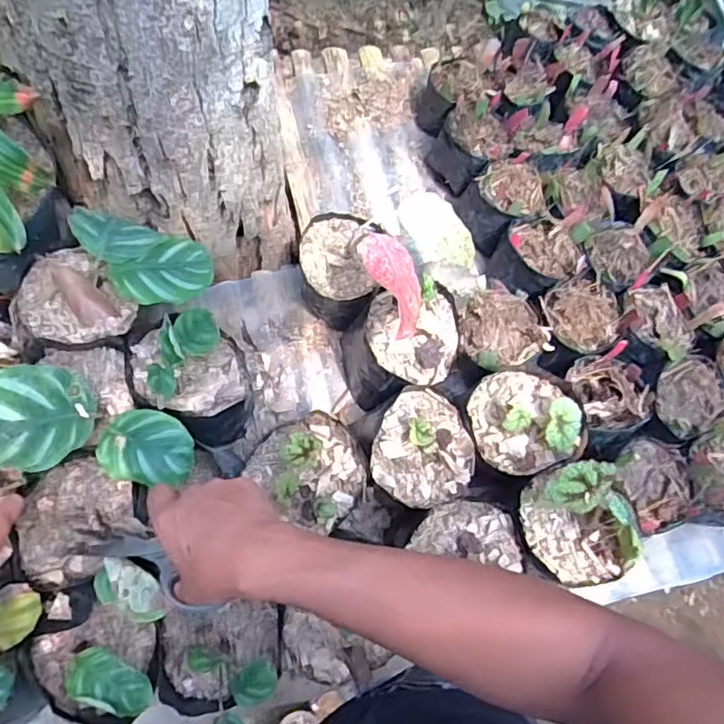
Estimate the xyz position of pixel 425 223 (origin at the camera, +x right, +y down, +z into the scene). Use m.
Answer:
(0.074, -0.163, 0.693)

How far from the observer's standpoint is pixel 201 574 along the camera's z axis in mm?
425

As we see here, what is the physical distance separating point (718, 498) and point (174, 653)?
2.088ft

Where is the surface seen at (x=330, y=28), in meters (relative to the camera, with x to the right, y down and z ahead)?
(-0.082, -0.873, 1.543)

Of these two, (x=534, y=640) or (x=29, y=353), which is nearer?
(x=534, y=640)

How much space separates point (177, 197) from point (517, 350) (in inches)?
17.40

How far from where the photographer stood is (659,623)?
1420 mm

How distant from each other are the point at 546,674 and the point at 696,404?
0.520 metres

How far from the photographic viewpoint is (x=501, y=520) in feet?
2.064

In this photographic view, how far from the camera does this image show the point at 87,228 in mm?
645

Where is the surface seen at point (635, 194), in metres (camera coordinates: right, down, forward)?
(0.407, -0.250, 0.879)

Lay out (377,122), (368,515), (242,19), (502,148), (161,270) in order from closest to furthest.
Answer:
(242,19) → (161,270) → (368,515) → (502,148) → (377,122)

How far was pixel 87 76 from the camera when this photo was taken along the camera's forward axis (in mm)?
528

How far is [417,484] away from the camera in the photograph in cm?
64.3

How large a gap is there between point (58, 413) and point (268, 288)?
1.126 feet

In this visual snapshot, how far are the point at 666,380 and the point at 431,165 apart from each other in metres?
0.475

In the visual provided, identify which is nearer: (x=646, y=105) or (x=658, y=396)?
(x=658, y=396)

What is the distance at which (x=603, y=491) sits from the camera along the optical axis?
583mm

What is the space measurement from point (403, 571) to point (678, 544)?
21.64 inches

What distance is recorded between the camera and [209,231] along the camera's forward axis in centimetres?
71.4

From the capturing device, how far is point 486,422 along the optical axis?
0.665 metres

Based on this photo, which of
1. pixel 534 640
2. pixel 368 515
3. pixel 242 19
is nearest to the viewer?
pixel 534 640

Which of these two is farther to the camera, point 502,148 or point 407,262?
point 502,148
